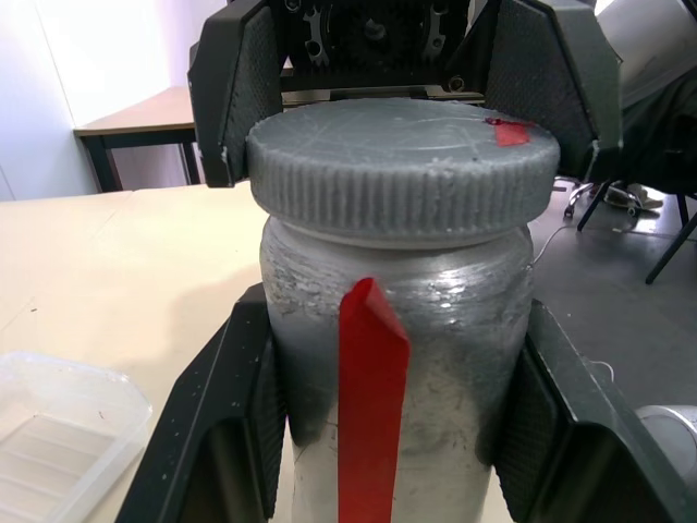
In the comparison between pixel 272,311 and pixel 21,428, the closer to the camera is pixel 272,311.
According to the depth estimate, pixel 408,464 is 3 inches from the camera.
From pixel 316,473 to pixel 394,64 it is 4 inches.
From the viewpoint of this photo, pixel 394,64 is 5 inches away.
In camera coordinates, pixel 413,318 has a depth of 2 inches.
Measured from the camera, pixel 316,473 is 3 inches away.
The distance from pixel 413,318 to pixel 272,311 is 1 inch.
